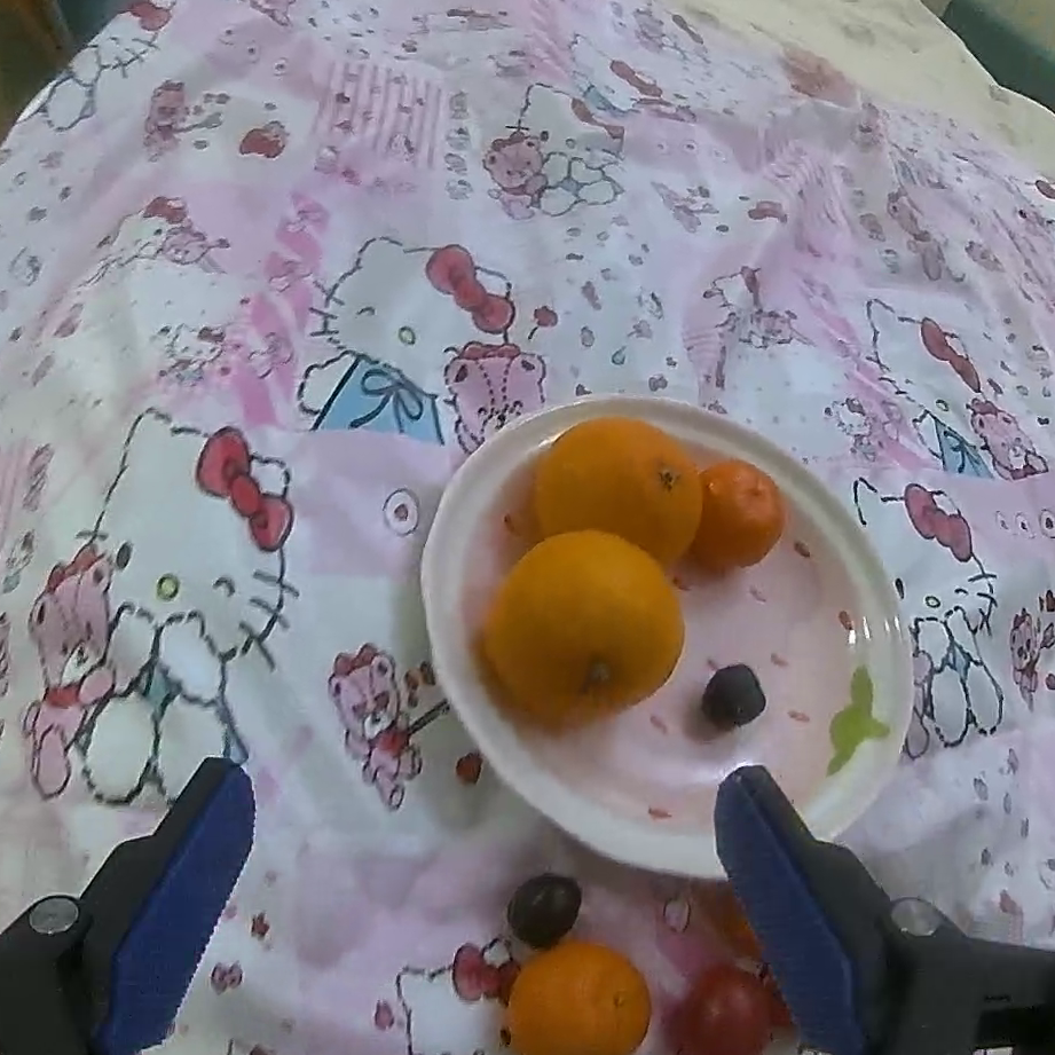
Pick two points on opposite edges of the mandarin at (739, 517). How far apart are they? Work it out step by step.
Actual size ≈ 4.5 cm
Endpoints: (730, 573), (748, 463)
Apparent size = sqrt((748 - 730)^2 + (573 - 463)^2) = 111 px
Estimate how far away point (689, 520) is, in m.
0.246
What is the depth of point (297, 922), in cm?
18.6
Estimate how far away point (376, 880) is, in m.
0.201
